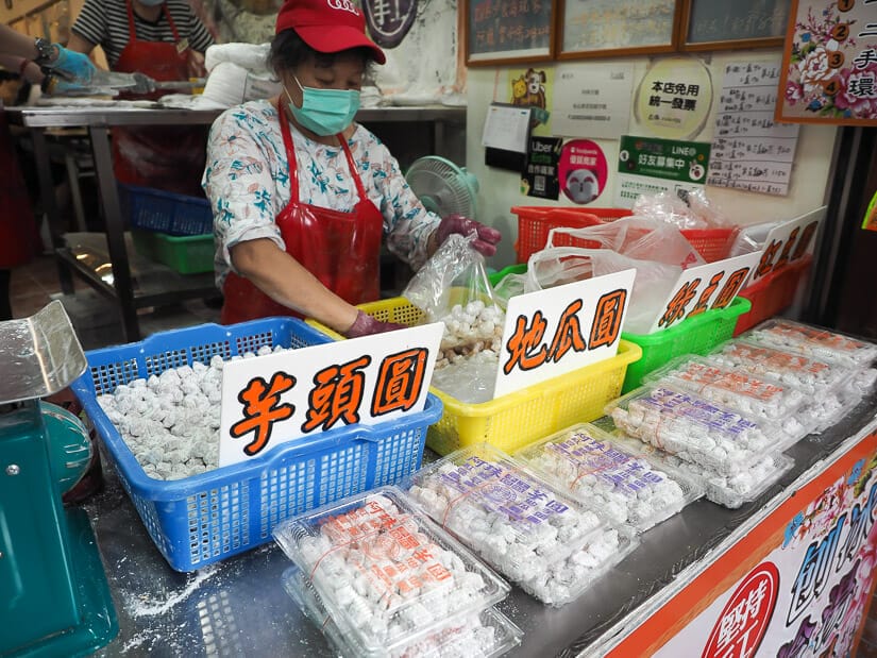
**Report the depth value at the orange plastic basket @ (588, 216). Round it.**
Maybe 1.5 m.

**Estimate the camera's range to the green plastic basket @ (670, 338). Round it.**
1.2 m from the camera.

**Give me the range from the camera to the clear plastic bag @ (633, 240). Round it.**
Around 1.4 m.

